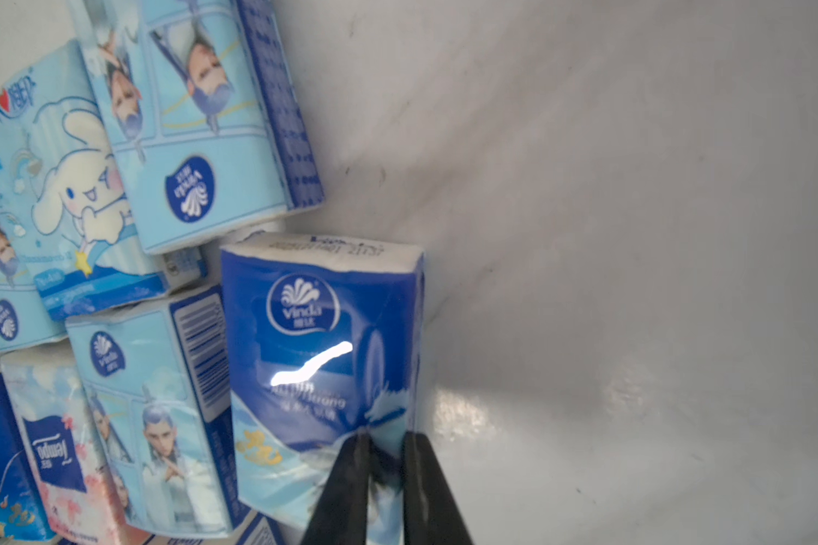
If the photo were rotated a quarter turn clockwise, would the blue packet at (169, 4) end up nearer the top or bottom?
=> top
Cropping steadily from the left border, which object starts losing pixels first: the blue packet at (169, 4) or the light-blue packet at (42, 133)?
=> the light-blue packet
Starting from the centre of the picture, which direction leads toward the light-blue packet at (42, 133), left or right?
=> left
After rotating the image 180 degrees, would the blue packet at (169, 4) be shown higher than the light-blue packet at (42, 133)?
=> no
